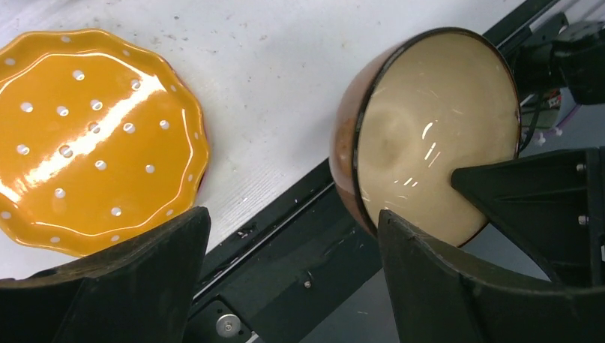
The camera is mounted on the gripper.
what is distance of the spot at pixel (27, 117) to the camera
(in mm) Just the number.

274

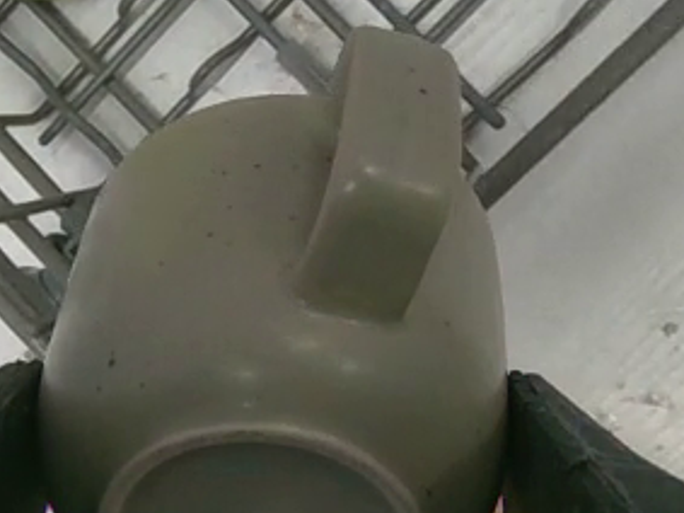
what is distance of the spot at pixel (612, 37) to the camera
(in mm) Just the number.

279

